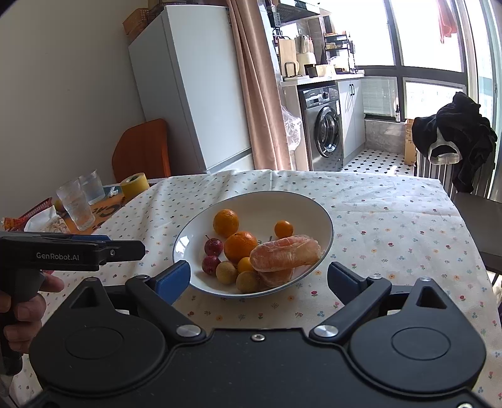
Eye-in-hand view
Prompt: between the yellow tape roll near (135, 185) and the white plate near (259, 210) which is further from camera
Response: yellow tape roll

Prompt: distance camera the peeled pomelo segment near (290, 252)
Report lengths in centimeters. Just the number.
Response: 23.6

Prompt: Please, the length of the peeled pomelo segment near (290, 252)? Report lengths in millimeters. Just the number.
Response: 74

